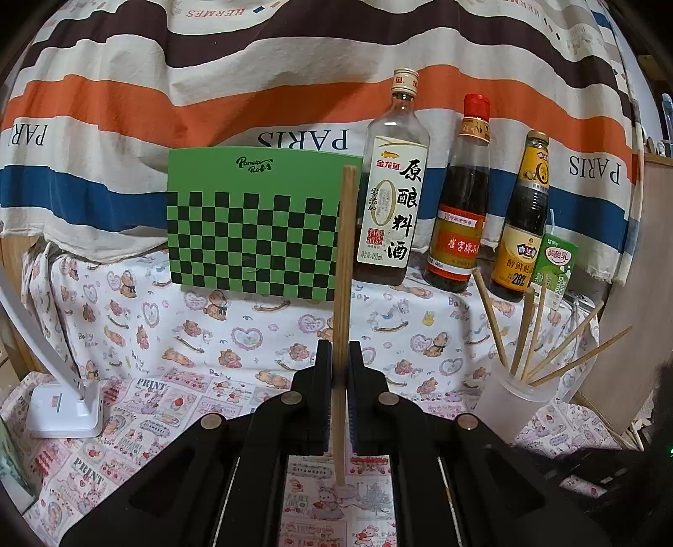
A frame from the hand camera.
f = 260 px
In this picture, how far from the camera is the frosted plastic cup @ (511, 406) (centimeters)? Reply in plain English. Measured from the camera, the frosted plastic cup @ (511, 406) is 20.8cm away.
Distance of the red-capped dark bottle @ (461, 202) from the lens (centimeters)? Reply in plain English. The distance from the camera to the red-capped dark bottle @ (461, 202) is 26.6cm.
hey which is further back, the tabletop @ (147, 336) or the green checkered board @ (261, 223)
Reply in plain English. In this photo, of the tabletop @ (147, 336) and the green checkered board @ (261, 223), the more distant one is the tabletop.
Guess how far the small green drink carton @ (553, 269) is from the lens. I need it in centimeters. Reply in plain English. Seen from the camera, the small green drink carton @ (553, 269) lies at a depth of 28.9cm.
